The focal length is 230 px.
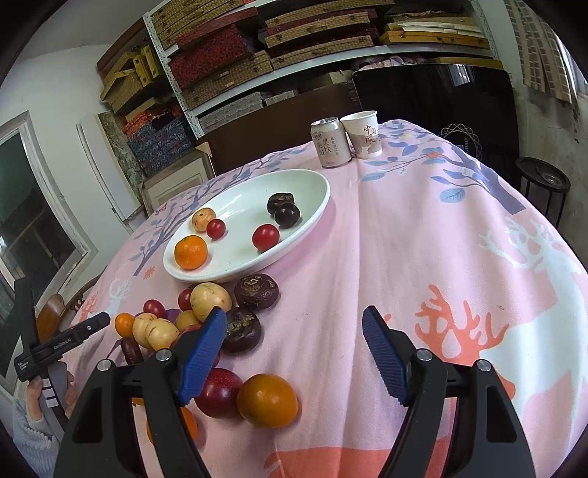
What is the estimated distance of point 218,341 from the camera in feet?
0.33

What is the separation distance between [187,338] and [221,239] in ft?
0.85

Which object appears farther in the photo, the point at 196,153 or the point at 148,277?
the point at 196,153

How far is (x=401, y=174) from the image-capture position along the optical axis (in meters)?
0.29

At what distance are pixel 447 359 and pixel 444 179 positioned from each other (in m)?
0.23

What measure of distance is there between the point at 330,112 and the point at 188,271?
1.06 metres

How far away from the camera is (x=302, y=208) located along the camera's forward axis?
1.031ft

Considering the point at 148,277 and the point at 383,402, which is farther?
the point at 148,277

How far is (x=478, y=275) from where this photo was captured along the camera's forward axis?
0.14 m

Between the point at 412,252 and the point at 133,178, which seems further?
the point at 133,178

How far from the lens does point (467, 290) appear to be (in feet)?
0.44

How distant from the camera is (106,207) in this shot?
1087 millimetres

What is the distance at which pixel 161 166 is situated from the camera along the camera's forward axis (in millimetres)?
1339

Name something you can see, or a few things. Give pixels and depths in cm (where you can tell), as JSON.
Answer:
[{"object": "drink can", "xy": [330, 143], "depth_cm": 37.8}, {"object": "white plate", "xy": [235, 276], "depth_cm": 21.7}, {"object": "orange fruit", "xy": [266, 399], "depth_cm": 11.1}, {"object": "paper cup", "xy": [362, 134], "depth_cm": 35.7}, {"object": "red plum", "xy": [219, 392], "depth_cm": 12.2}, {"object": "black stool", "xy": [544, 180]}]

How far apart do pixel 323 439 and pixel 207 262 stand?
0.825 feet

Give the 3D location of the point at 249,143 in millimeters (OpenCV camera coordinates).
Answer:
(-250, -585, 1127)

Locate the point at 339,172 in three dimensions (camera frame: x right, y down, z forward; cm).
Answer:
(8.0, -14.2, 38.6)

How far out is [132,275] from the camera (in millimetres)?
376
